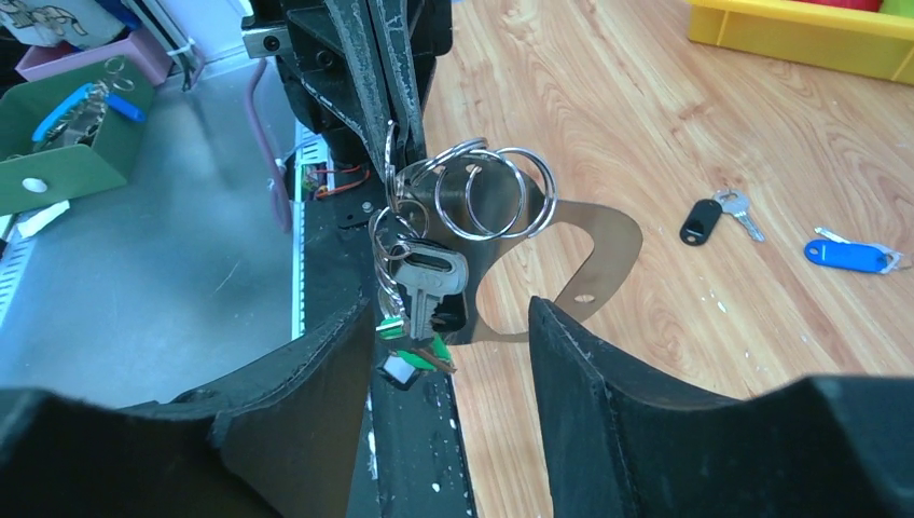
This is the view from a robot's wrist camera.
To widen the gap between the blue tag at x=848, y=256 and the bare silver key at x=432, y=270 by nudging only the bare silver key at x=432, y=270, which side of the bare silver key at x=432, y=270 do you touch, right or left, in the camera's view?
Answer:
Right
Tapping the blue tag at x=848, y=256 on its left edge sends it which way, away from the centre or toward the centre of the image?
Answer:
Away from the centre
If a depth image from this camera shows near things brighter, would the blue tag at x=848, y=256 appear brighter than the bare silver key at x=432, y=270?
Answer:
No
